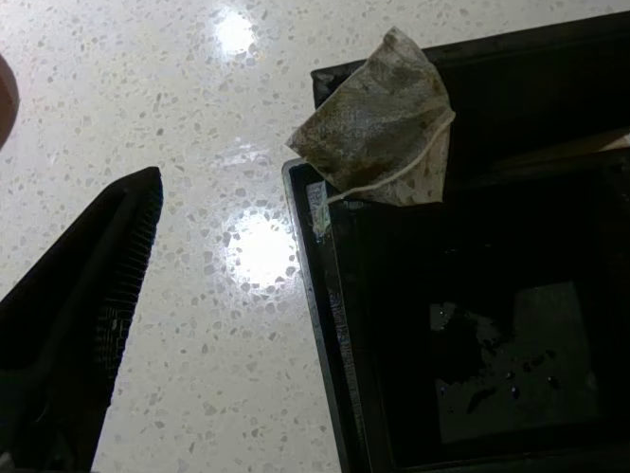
How much more distant than point (68,322) is point (502,440) in millimetres?
Answer:
133 mm
what's the real distance point (99,45) to point (189,377)
Answer in millimetres.
Answer:
169 mm
How much deeper does point (133,471) sit in the image than point (377,60) in millimetres?
Answer:
85 mm
How far is point (99,45) from where the picture was taken in millimetres?
Answer:
299 mm
How far away does point (189,377) sit from the point where this was shot in millimetres?
Answer:
253 mm
Could you estimate how far point (604,156) is from the camera in millimetres?
Answer:
179 mm
